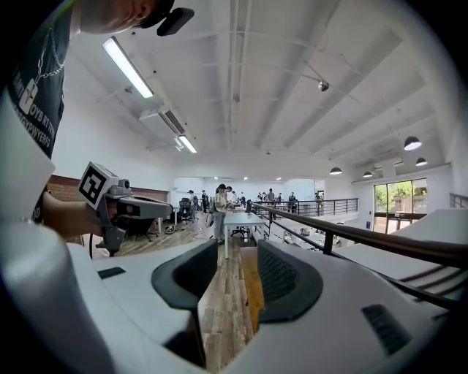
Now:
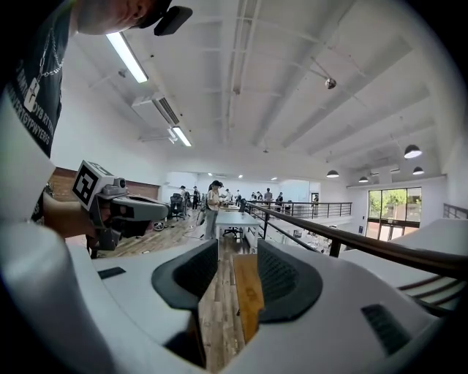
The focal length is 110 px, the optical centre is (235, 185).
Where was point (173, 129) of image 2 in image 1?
[179, 138]
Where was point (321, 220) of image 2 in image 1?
[327, 218]
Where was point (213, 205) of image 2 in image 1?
[221, 207]
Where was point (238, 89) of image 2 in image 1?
[237, 97]
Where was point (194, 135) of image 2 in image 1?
[199, 142]
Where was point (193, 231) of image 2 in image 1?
[202, 233]
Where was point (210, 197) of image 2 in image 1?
[217, 200]
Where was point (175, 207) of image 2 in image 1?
[184, 211]
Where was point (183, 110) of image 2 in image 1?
[187, 119]
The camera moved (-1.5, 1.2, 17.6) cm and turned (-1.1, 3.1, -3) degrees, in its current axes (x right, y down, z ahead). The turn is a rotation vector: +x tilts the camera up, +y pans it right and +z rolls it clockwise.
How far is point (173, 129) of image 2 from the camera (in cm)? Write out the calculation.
Same point in image 1: (179, 138)
Lens distortion: too large to triangulate
Depth by eye ≈ 259.4 cm
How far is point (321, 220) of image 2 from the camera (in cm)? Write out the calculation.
Same point in image 1: (327, 218)
Lens distortion: too large to triangulate
Depth by eye ≈ 514.5 cm
